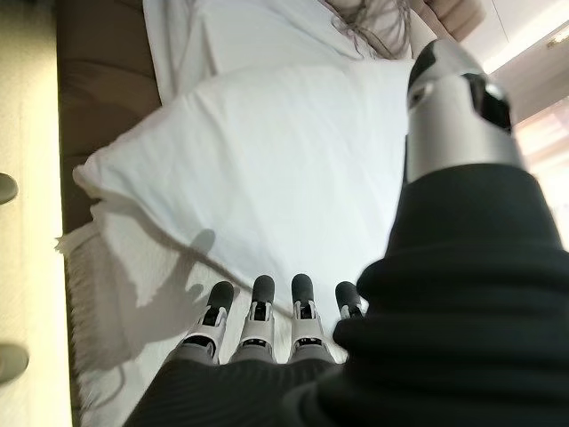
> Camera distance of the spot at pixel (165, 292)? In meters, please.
Roughly 0.347 m.
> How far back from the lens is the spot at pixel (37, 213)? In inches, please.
About 21.8 in from the camera.
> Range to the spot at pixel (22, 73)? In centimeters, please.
Approximately 63.4 cm.
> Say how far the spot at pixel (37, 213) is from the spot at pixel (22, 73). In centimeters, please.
It comes to 35.7 cm.
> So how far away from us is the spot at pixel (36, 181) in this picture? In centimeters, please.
Somewhere near 57.4 cm.
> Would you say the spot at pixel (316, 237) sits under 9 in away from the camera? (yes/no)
No.
